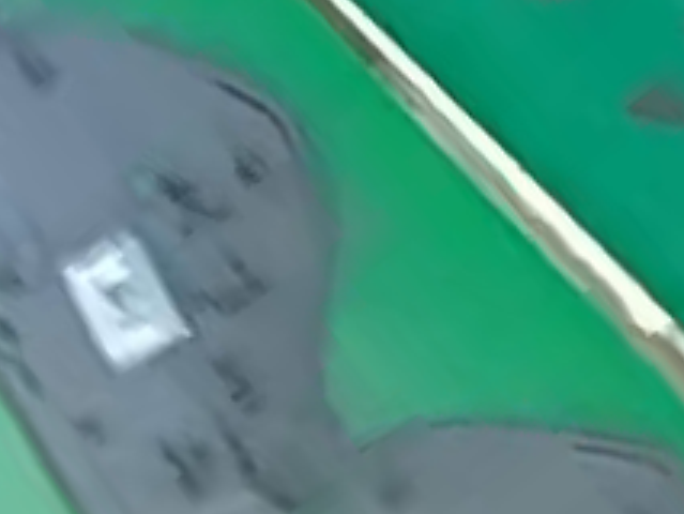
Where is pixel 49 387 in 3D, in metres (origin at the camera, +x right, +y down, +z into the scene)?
(-0.056, 0.025, 0.347)

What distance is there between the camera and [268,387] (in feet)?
1.14

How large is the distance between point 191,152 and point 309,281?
1.37 inches

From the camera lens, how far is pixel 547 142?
0.36 meters

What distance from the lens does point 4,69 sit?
355 mm

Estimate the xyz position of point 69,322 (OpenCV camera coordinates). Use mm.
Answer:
(-53, 13, 349)

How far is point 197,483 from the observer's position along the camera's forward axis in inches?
13.54

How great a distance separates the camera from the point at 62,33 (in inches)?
14.14

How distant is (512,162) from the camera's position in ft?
1.18

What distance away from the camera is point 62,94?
0.36 metres

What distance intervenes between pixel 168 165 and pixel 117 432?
0.176ft

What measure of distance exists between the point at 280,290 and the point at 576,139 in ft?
0.21

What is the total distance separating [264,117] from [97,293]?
4.9 centimetres

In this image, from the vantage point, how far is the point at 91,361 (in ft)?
1.14

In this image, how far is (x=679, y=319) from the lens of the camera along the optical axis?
354 mm

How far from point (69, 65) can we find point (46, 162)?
0.02 metres

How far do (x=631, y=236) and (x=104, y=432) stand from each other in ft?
0.36

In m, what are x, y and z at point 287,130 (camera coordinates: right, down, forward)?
(-0.011, -0.025, 0.361)
